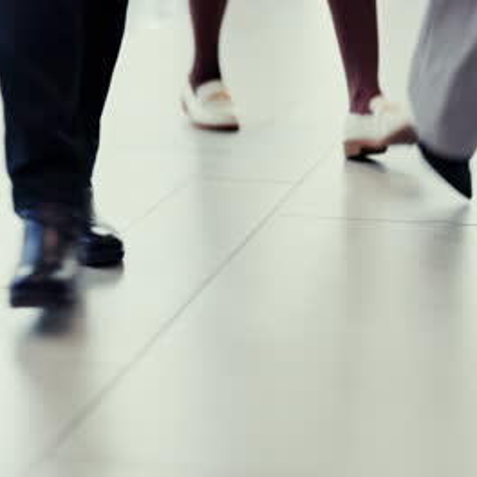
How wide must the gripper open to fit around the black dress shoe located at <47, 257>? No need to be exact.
0.1 m
